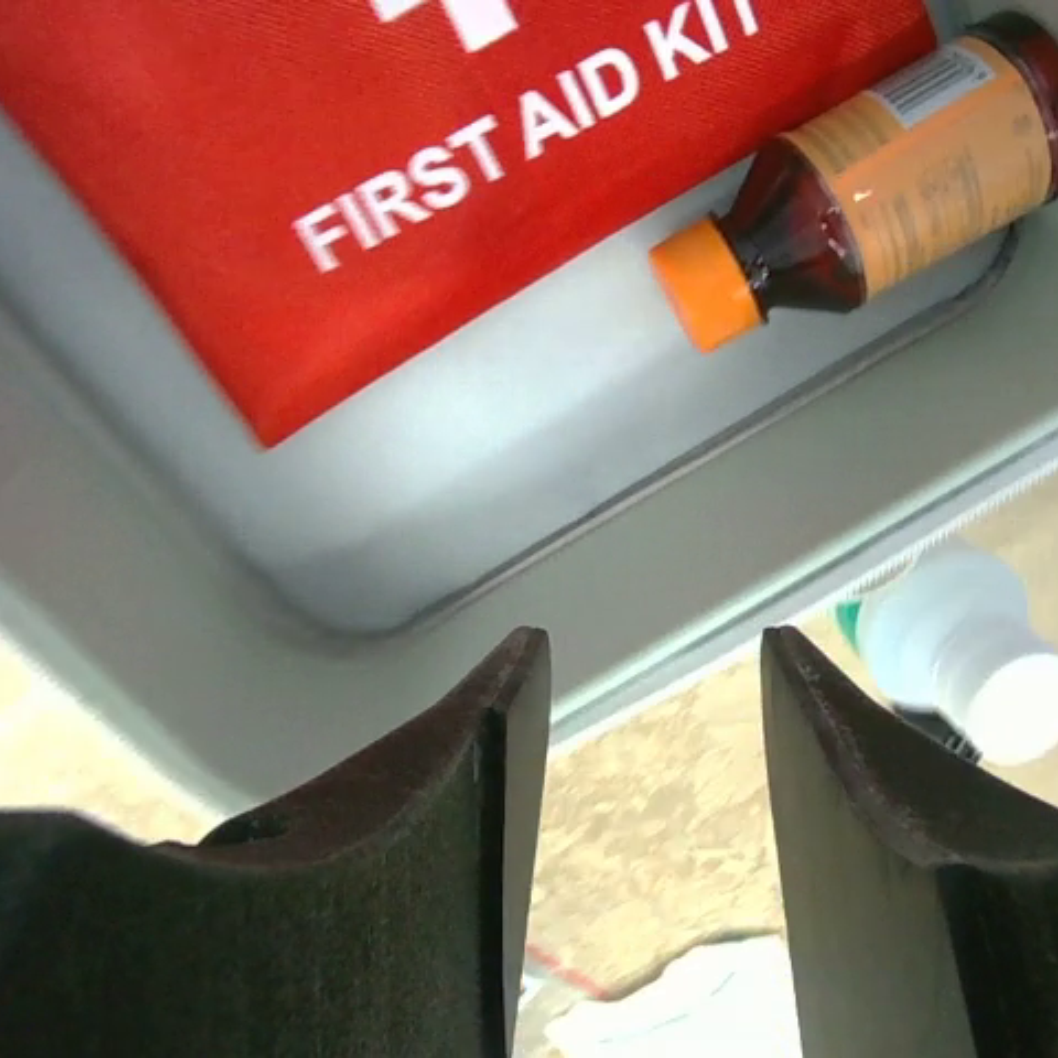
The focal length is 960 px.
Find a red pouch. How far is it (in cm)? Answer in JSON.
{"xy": [375, 177], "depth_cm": 20.9}
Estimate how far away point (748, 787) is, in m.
0.342
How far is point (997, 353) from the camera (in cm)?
23.7
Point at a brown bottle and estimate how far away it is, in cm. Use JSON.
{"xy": [884, 164], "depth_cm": 20.9}
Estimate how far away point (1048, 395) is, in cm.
21.4
